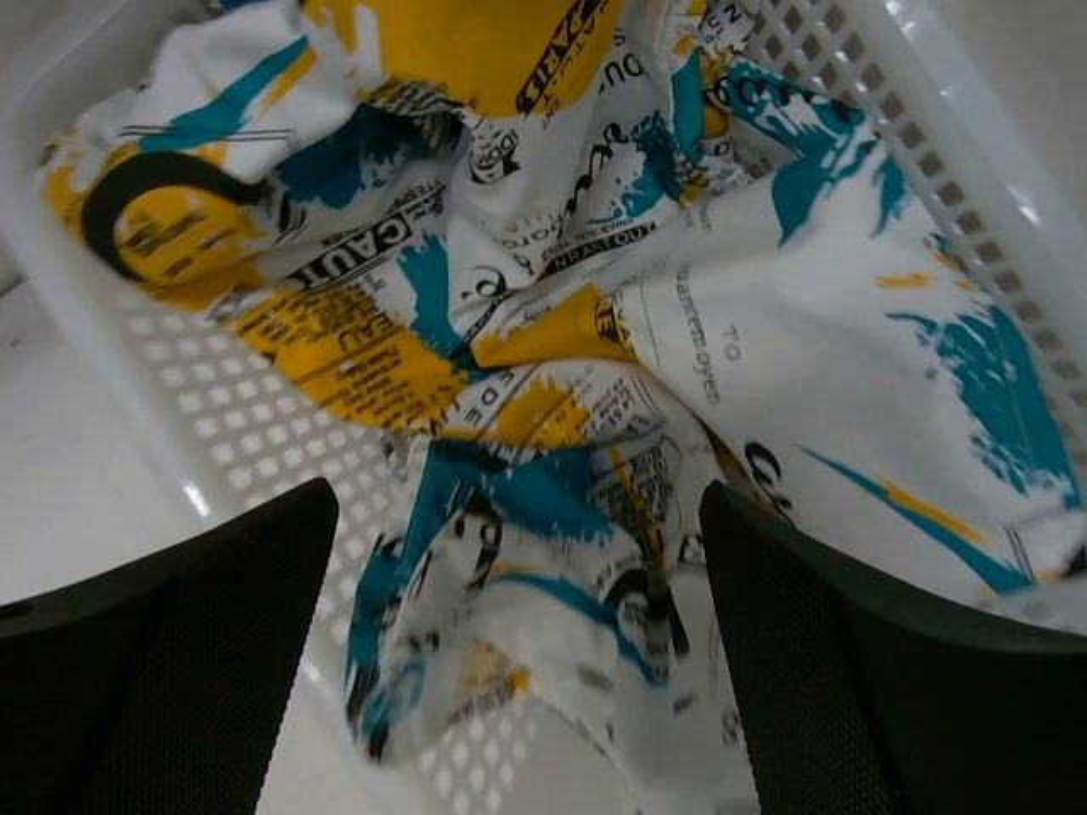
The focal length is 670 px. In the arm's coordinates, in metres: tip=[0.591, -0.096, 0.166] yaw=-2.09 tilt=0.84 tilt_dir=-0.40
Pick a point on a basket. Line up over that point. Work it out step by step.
Basket: at (228, 437)
Where the gripper would land: (563, 445)
Gap right in the picture ≈ -0.113 m
Gap up in the picture ≈ 0.004 m
Picture right, in the arm's axes = (cos(yaw), sin(yaw)) = (cos(-2.09), sin(-2.09)) = (-0.496, -0.868)
Picture up, in the arm's axes = (-sin(yaw), cos(yaw)) = (0.868, -0.496)
Move = gap right × picture right + gap up × picture up = -0.113 × (-0.496, -0.868) + 0.004 × (0.868, -0.496) = (0.060, 0.096) m
Goal = tip + move = (0.591, -0.096) + (0.060, 0.096) = (0.651, 0.000) m
Length of the move = √(0.060² + 0.096²) = 0.113 m
Lined up already (within 0.02 m)? 0.113 ≥ 0.02, so no
